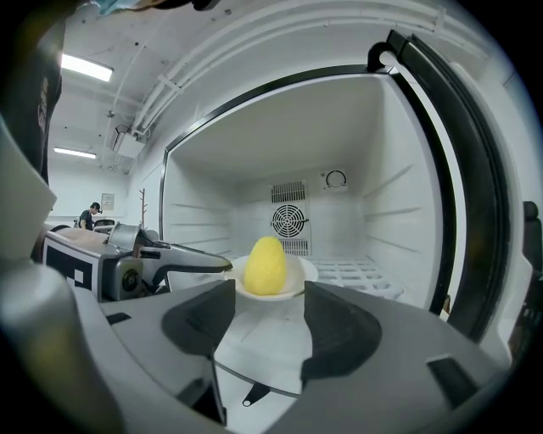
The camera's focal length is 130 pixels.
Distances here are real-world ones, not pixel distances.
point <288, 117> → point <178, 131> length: 212.0 cm
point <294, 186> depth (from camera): 31.2 cm
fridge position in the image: <255, 191>
